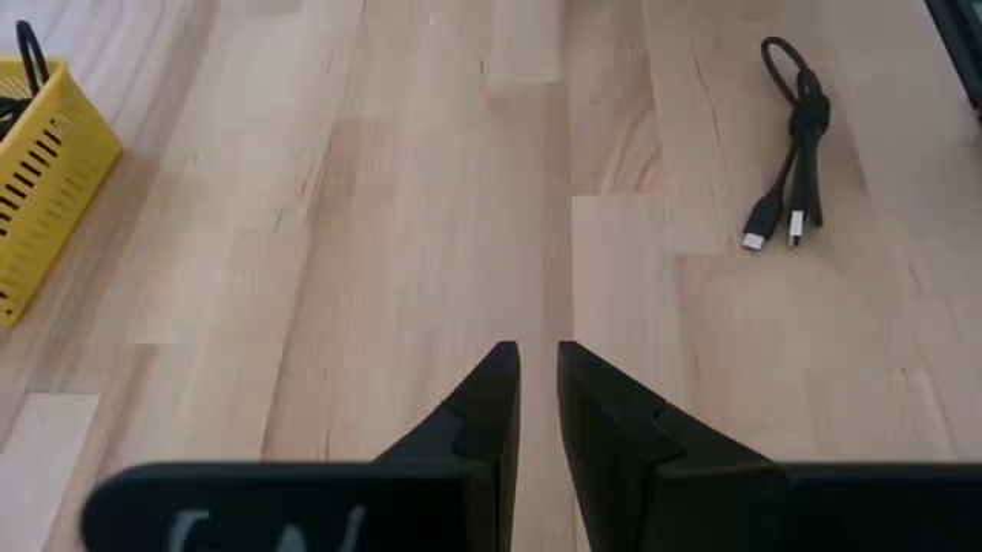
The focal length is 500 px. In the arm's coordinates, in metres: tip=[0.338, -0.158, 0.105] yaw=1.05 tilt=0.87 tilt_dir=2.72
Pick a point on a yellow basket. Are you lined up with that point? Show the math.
Yellow basket: at (59, 146)
Spot straight below the gripper: (549, 456)
Error right in the image ≈ -0.259 m
Error up in the image ≈ 0.158 m
Image right, in the arm's axes = (cos(yaw), sin(yaw)) = (cos(1.05), sin(1.05)) = (0.498, 0.867)
Image up, in the arm's axes = (-sin(yaw), cos(yaw)) = (-0.867, 0.498)
Move = error right · image right + error up · image up = -0.259 · (0.498, 0.867) + 0.158 · (-0.867, 0.498) = (-0.266, -0.146) m
New position = tip + move = (0.338, -0.158) + (-0.266, -0.146) = (0.072, -0.304) m
Length of the move = √((-0.266)² + (-0.146)²) = 0.303 m
Lined up (within 0.02 m)? 0.303 ≥ 0.02, so no
